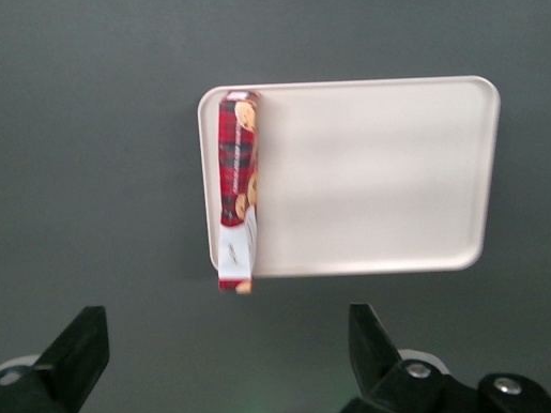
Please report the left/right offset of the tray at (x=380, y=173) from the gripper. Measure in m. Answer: right: 0.175 m
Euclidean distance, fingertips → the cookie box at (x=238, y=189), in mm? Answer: 283 mm
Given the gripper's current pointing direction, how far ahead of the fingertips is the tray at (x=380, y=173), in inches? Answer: 14.7 in
